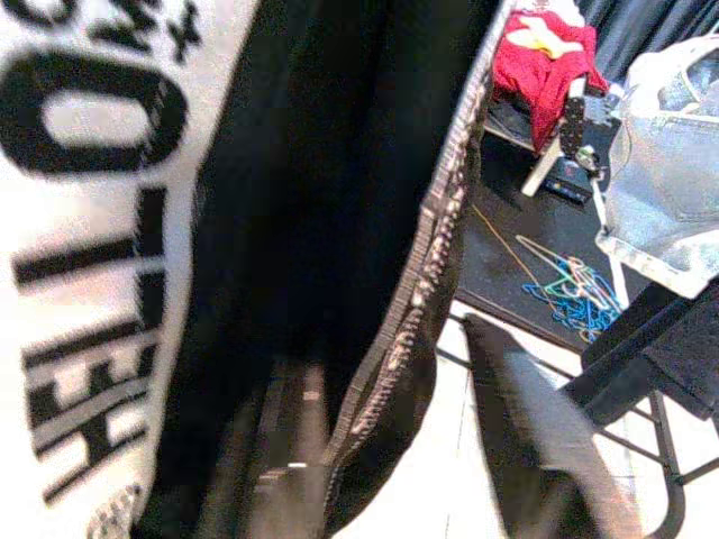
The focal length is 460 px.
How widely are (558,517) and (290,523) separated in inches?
1.44

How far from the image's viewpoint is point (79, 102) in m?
0.066

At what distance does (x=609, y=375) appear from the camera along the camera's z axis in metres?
0.722

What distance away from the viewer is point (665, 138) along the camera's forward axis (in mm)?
521

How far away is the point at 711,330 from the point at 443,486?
557 millimetres

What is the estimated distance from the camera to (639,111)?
564 millimetres

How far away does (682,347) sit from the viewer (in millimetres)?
593

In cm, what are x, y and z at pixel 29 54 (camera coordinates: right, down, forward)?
(-4.7, -2.9, 6.5)

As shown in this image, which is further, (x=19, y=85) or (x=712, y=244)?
(x=712, y=244)

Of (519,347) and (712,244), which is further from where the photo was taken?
(712,244)

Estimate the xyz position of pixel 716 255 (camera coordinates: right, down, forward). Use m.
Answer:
(0.376, -0.003, 0.476)

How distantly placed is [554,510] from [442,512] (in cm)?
92.4

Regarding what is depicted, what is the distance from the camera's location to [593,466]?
0.063m

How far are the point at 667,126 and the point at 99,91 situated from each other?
24.02 inches

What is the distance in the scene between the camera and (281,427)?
0.072 metres

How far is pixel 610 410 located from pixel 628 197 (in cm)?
37.1

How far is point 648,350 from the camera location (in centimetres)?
62.4

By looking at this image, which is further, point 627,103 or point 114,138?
point 627,103

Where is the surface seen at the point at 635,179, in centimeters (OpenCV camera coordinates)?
(34.5, -10.0, 56.6)

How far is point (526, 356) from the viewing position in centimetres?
8.7

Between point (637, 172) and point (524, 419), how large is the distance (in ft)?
1.970
